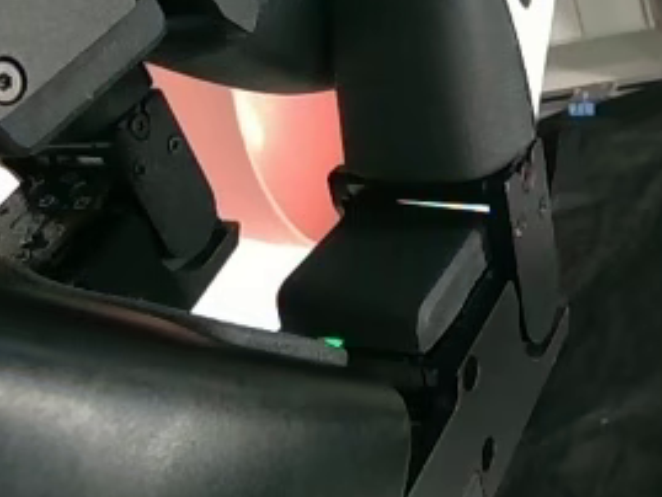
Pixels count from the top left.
The point at (242, 198) sits thirty-one centimetres from the camera.
The distance between the lens and the point at (596, 104) is one hundred sixteen centimetres.
The actual distance between the point at (604, 488) and the point at (567, 185) is close to thirty-eight centimetres.
From the viewpoint of this photo, the point at (604, 488) is eighty-seven centimetres away.
The point at (636, 55) is at a depth of one hundred ninety-eight centimetres.
From where the picture was taken, the point at (567, 185) is about one hundred eleven centimetres away.
Measured in 3D, the distance from the point at (596, 104) to the point at (623, 424) is forty-three centimetres.
